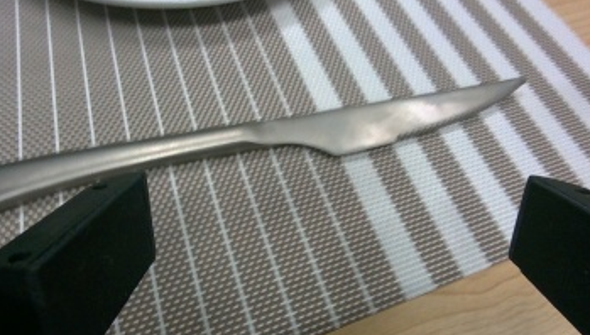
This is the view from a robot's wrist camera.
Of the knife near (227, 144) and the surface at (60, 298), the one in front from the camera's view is the surface at (60, 298).
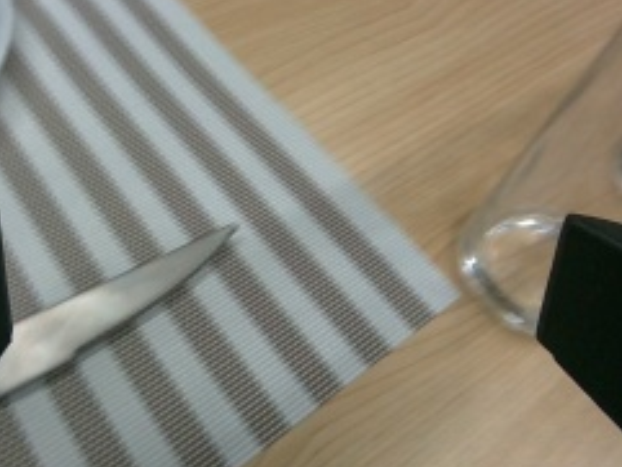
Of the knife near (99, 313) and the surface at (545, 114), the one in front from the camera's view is the knife near (99, 313).
